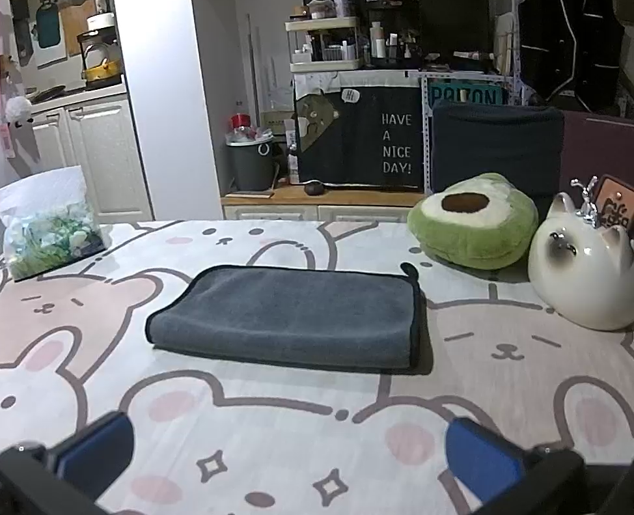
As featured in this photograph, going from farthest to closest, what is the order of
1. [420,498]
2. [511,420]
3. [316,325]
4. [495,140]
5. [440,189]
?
[440,189] > [495,140] > [316,325] > [511,420] > [420,498]

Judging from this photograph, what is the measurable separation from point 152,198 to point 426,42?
5.550 feet

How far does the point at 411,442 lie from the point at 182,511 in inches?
7.86

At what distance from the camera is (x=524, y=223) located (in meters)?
0.593

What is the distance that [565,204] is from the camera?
0.552m

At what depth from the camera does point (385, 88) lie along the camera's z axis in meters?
2.145

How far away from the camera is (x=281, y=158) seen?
101.33 inches

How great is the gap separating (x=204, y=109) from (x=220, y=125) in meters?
0.161

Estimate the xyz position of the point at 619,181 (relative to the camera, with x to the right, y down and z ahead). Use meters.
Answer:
(0.372, -0.102, 0.509)

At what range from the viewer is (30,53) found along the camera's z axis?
2791 mm

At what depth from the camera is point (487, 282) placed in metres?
0.613

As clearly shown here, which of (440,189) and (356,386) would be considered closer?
(356,386)

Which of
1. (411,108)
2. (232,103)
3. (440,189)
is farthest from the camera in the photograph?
(232,103)

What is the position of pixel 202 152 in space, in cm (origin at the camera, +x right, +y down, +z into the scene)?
(-57.3, -54.4, 238.4)

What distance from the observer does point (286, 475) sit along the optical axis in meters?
0.365

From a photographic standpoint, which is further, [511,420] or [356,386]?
[356,386]

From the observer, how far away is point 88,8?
2.496 metres

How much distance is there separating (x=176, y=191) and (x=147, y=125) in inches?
15.55

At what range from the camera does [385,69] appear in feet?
6.973

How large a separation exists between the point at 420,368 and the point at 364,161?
1962mm

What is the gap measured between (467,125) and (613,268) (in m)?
0.863

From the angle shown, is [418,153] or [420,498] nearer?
[420,498]

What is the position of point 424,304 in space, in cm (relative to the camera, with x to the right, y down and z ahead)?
(13.0, 5.5, 57.4)
